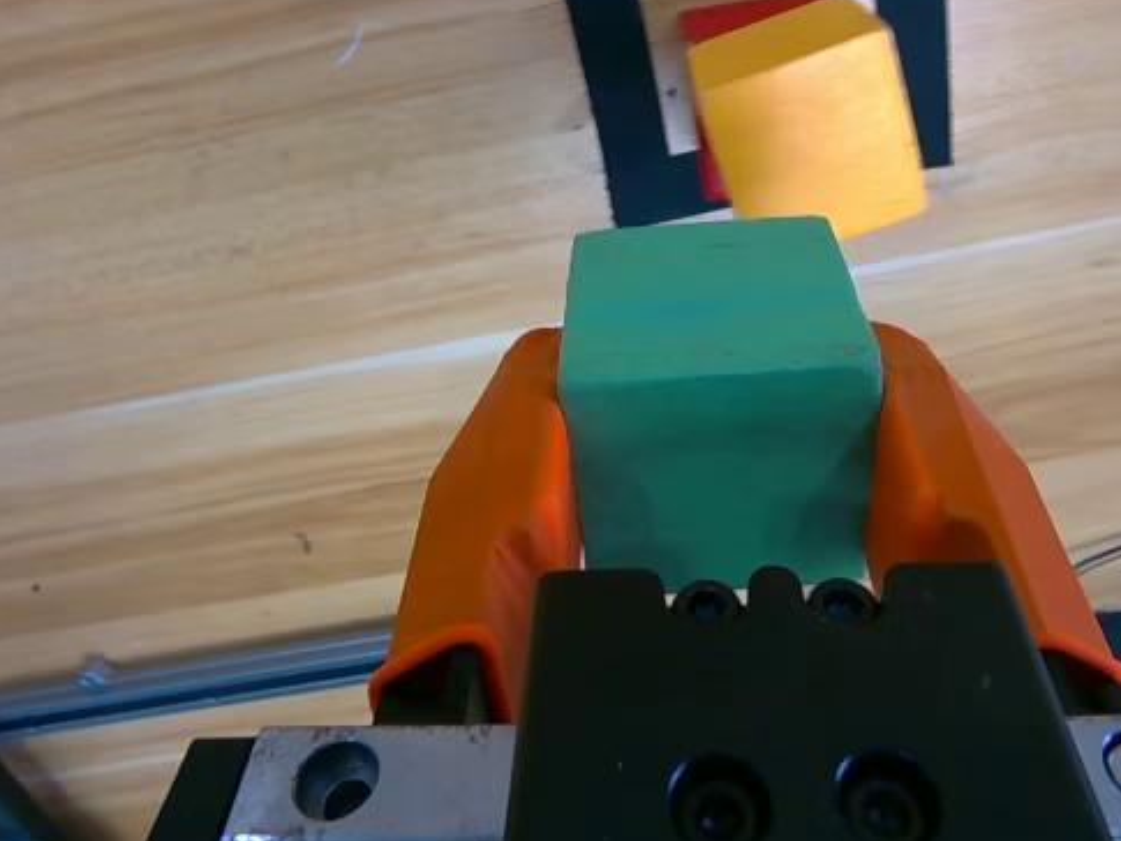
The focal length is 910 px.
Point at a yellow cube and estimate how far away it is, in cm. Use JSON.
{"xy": [800, 91], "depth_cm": 17.5}
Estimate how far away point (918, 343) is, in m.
0.123
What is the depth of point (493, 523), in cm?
9.7
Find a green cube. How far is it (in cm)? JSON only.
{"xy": [722, 382], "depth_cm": 11.2}
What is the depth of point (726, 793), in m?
0.063
